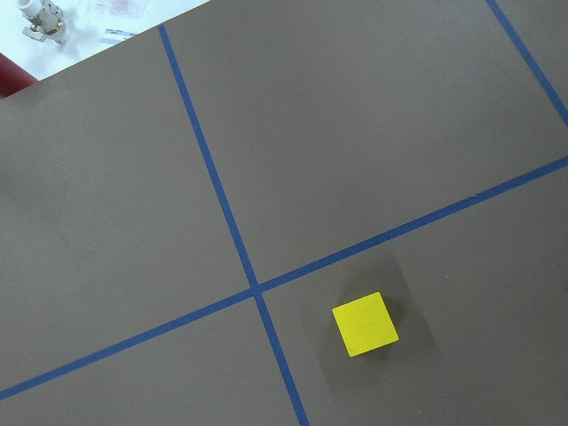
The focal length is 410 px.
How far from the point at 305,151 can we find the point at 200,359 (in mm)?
276

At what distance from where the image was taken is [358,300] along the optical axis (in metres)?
0.410

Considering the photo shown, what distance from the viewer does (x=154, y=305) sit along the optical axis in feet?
1.627

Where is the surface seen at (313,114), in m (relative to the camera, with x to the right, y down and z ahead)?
(0.037, -0.125, 0.516)

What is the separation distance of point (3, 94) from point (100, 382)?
0.470 m

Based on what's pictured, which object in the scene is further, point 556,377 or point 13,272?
point 13,272

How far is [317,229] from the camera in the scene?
1.586 feet

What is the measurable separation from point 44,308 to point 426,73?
55.8cm

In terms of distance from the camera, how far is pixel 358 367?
443 millimetres

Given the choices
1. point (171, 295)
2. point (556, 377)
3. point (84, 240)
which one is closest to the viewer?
point (556, 377)

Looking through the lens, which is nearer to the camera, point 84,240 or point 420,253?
point 420,253

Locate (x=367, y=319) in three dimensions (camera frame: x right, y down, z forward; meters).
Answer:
(0.082, 0.102, 0.404)

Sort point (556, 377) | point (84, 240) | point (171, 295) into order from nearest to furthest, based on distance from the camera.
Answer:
point (556, 377), point (171, 295), point (84, 240)

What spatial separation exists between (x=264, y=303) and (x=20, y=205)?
0.364 metres

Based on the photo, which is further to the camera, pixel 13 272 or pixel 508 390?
pixel 13 272

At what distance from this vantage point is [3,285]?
1.757ft

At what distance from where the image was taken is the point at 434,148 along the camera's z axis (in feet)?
1.579

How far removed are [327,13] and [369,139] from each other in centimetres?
18.7

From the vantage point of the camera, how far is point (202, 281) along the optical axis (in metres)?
0.492

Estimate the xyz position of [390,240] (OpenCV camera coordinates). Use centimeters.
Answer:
(12.0, 3.0, 46.7)

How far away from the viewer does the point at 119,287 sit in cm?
50.8

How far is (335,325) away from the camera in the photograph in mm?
457

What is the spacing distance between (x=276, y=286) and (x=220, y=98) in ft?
0.838
